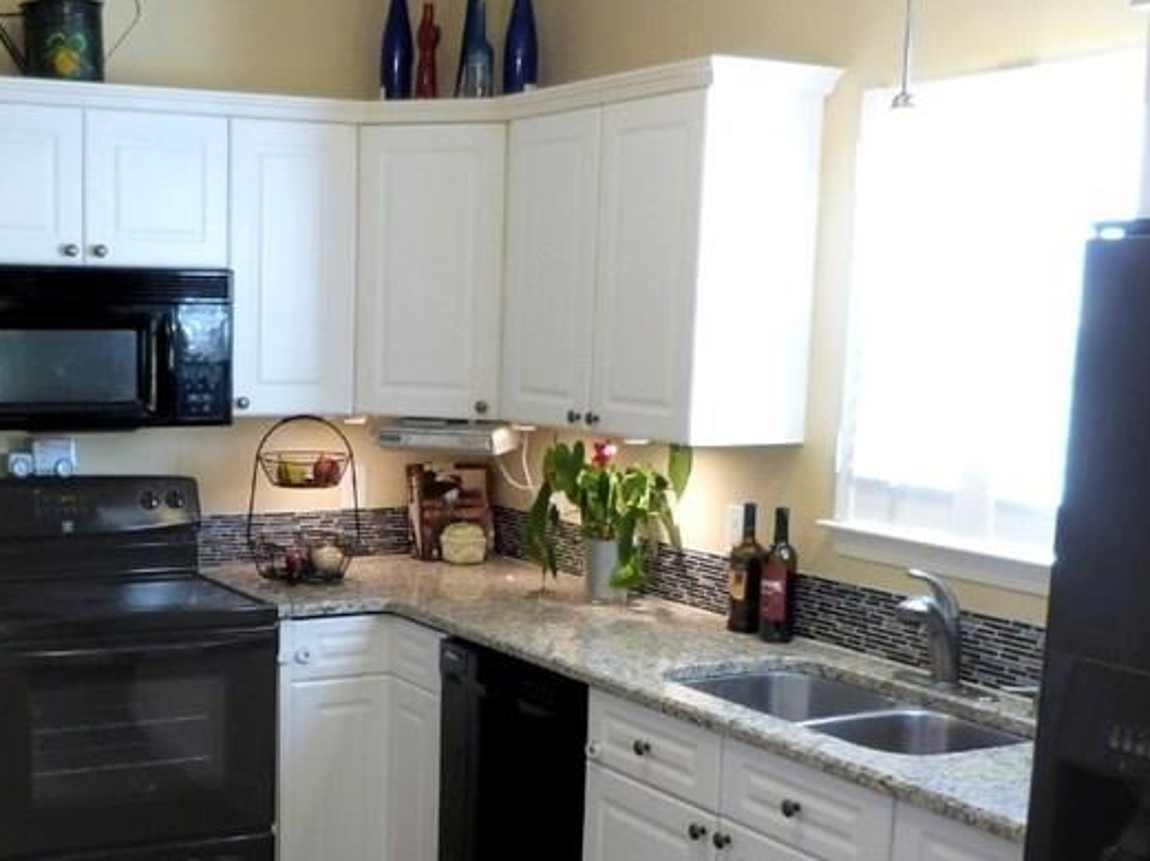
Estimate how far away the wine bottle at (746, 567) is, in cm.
383.7
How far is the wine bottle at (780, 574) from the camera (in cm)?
373.4
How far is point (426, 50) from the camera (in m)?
4.363
